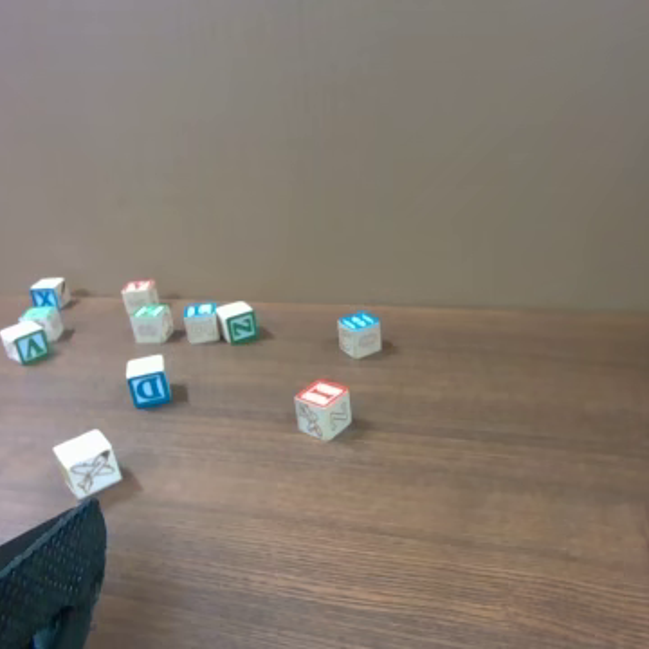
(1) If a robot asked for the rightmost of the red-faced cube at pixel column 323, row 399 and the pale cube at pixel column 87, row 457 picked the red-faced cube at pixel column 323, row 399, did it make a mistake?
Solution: no
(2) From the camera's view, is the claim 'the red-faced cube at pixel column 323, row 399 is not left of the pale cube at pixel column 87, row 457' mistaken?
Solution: no
